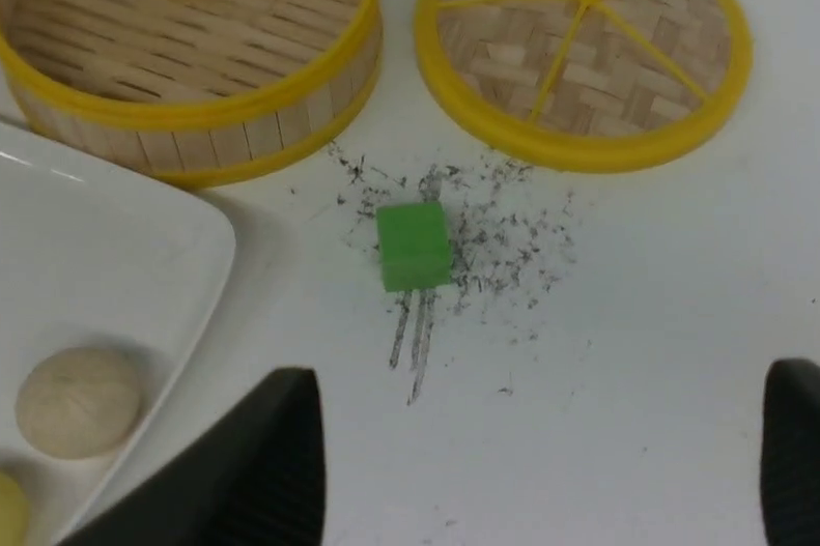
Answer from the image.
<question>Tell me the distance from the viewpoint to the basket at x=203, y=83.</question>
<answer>21.3 in.</answer>
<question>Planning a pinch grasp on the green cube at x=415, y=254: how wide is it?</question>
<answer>1.4 in.</answer>
